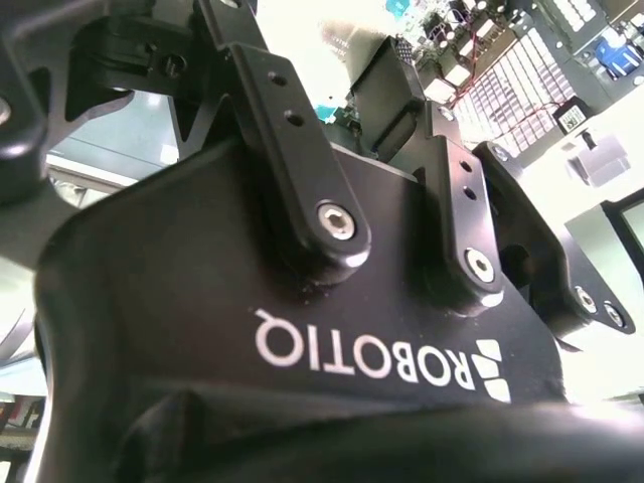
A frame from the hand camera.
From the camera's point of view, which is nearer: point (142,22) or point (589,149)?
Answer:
Point (142,22).
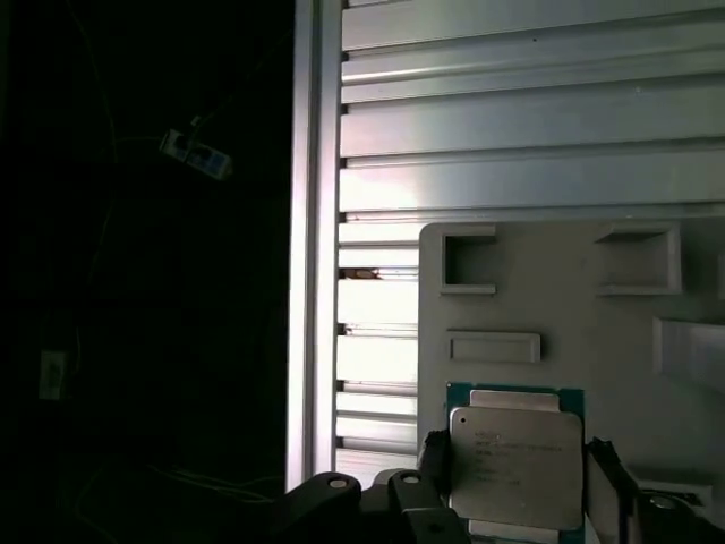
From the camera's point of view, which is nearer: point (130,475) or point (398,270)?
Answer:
Point (398,270).
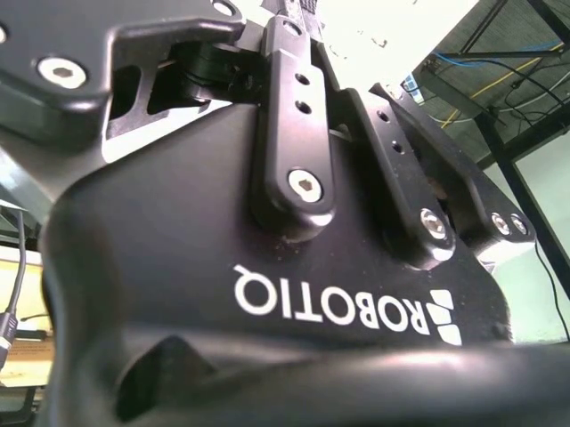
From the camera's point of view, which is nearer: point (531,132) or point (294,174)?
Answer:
Point (294,174).
